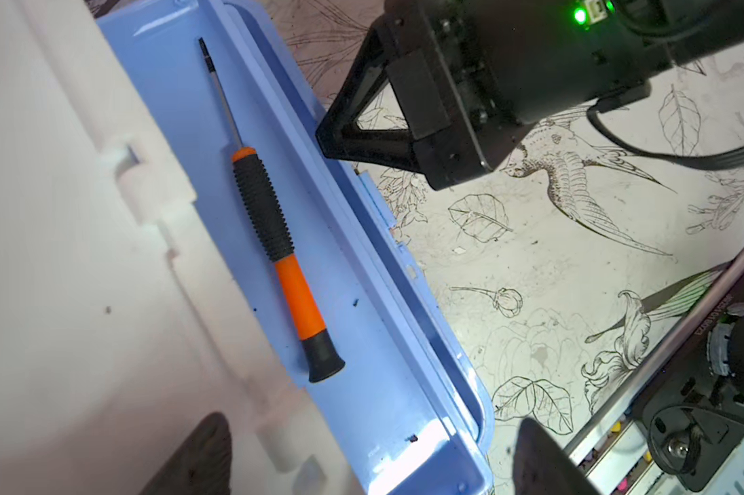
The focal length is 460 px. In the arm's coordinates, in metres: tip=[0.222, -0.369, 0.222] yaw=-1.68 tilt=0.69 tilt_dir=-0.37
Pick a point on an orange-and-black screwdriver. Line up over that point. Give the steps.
Orange-and-black screwdriver: at (280, 236)
Going straight down, the gripper lands at: (314, 338)
Offset right in the image: about -0.022 m
Offset up in the image: about 0.055 m
Image right, in the arm's axes = (cos(yaw), sin(yaw)) = (cos(-1.68), sin(-1.68)) = (-0.109, -0.994)
Image up, in the arm's axes = (-sin(yaw), cos(yaw)) = (0.994, -0.109)
Move = offset right * image right + offset up * image up = -0.022 * (-0.109, -0.994) + 0.055 * (0.994, -0.109) = (0.057, 0.016) m
New position = tip + move = (0.222, -0.369) + (0.057, 0.016) = (0.279, -0.353) m
Length of the move = sqrt(0.057^2 + 0.016^2) = 0.059 m
Lined up to begin with (within 0.02 m)? 0.059 >= 0.02, so no
